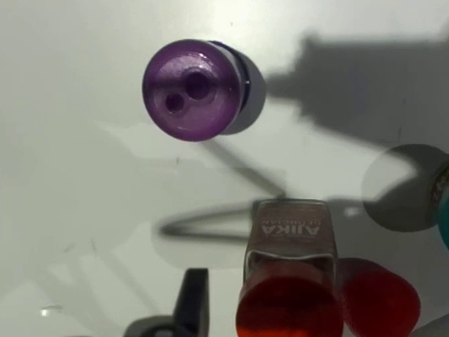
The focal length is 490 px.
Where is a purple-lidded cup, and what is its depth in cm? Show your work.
Location: (195, 74)
Endpoints: (142, 83), (246, 97)
Size in the image = √((246 - 142)² + (97 - 83)²) = 105 px
Physical size ≈ 4.7 cm
Depth = focal length × physical size / size in the image = 490 × 4.7 / 105 = 21.9 cm
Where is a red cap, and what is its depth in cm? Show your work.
Location: (290, 324)
Endpoints: (236, 315), (340, 315)
Size in the image = 340 - 236 = 104 px
Physical size ≈ 4.2 cm
Depth = focal length × physical size / size in the image = 490 × 4.2 / 104 = 19.8 cm
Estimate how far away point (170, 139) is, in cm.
28.2
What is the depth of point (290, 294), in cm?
19.4
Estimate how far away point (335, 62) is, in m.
0.261
